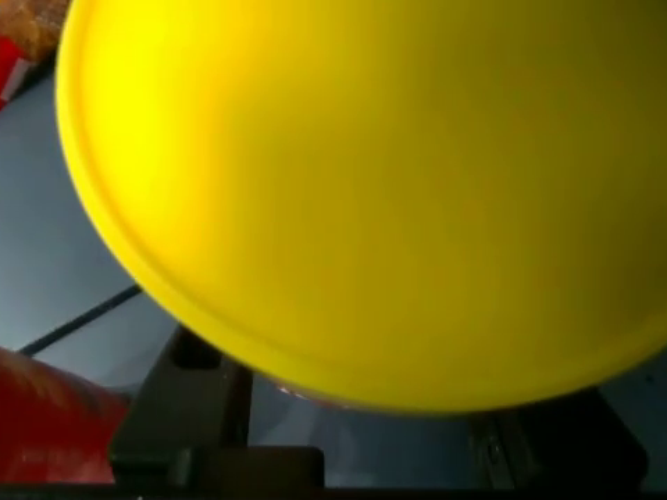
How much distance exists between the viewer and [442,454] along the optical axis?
0.767 ft

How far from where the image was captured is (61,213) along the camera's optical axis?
0.272m

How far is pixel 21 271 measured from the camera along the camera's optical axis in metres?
0.253

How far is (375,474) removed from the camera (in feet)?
0.746

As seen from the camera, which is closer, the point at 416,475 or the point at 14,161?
the point at 416,475

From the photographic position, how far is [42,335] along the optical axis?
0.785ft

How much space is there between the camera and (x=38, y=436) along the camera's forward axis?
11.9cm

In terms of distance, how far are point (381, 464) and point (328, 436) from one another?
30mm

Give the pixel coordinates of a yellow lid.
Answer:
[409, 181]

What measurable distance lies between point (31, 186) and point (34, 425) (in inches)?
8.38

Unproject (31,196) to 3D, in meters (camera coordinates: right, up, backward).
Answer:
(-0.188, 0.033, -0.275)

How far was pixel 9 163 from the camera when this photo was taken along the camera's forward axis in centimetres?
28.3

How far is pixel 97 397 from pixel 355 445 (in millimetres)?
127

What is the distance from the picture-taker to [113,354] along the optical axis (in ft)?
0.785

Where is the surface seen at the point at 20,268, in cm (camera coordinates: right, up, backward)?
(-18.1, -1.1, -25.4)

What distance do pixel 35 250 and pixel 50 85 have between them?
13.2 centimetres
